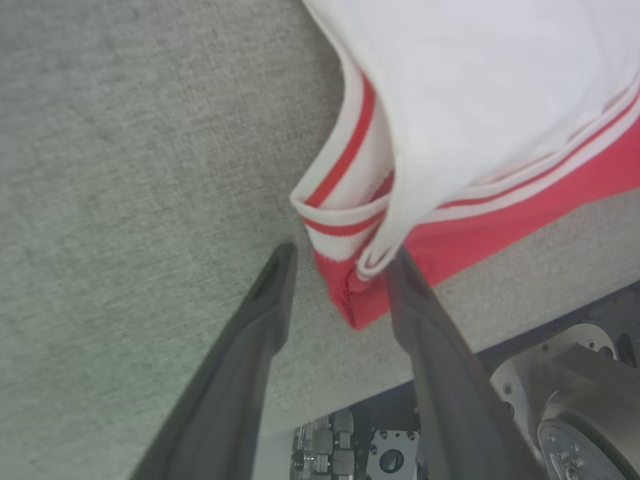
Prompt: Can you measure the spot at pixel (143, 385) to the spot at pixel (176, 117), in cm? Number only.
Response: 8.7

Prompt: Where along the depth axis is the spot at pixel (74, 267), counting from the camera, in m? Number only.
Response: 0.102

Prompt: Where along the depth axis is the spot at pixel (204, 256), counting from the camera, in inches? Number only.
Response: 4.1

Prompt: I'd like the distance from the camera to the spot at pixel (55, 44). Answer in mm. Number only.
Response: 90

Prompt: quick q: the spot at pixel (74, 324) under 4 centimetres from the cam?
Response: No

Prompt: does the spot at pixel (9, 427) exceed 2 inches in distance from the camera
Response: Yes

